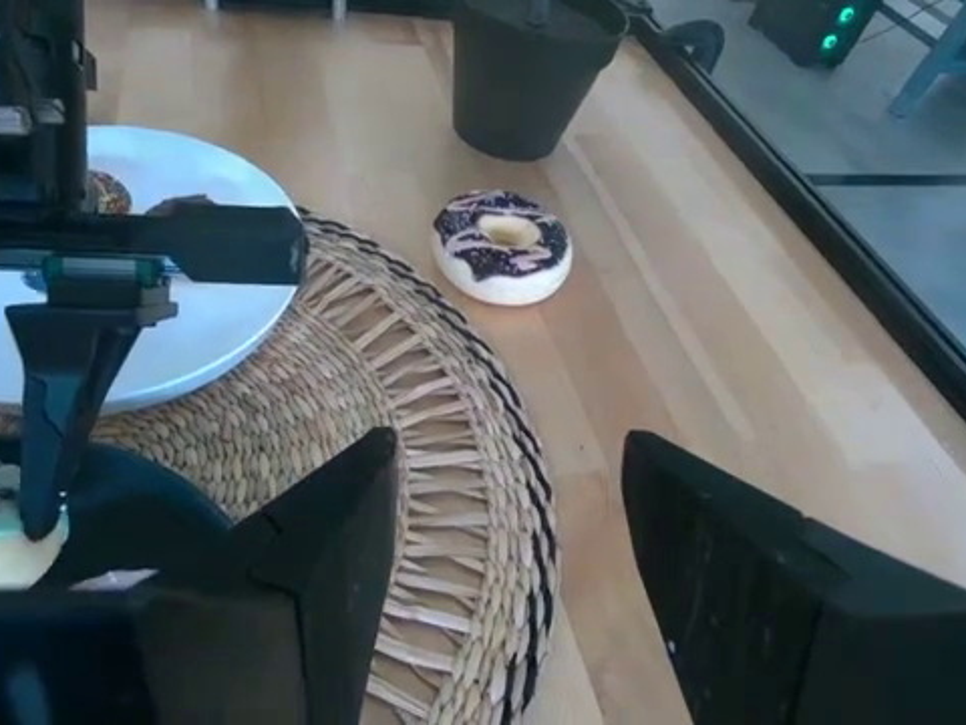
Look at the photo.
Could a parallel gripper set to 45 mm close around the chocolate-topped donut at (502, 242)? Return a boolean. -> False
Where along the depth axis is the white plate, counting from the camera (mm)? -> 374
